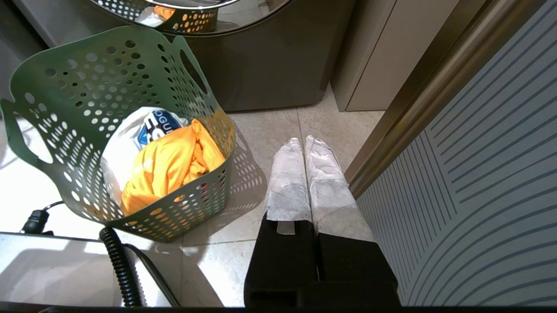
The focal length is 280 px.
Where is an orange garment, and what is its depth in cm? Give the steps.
Position in the image: (165, 165)
Endpoints: (122, 189), (213, 139)
Size in the image = √((213 − 122)² + (189 − 139)²) = 104 px
Real size ≈ 22.4 cm
Distance = focal length × real size / size in the image = 280 × 22.4 / 104 = 60.3 cm
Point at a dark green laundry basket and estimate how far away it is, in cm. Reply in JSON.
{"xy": [86, 86], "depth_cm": 60.7}
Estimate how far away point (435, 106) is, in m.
0.345
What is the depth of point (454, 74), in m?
0.301
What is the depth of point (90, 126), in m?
0.663
